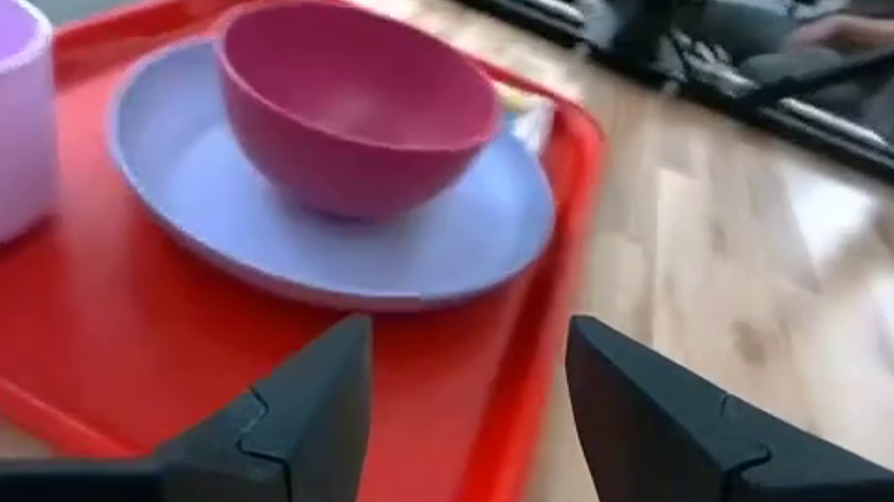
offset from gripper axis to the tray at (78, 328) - 6.0 in to the left, 2.4 in down
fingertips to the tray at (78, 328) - 8.1 in
